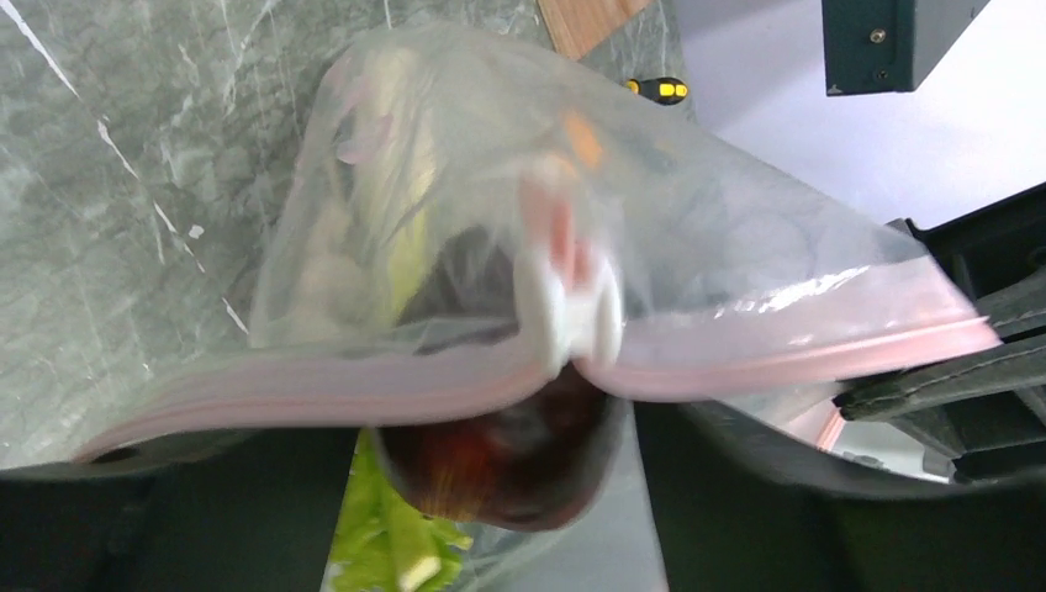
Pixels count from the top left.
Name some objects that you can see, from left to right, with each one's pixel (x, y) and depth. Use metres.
- dark red apple: [537, 463], 0.110 m
- yellow black screwdriver: [661, 90], 0.583 m

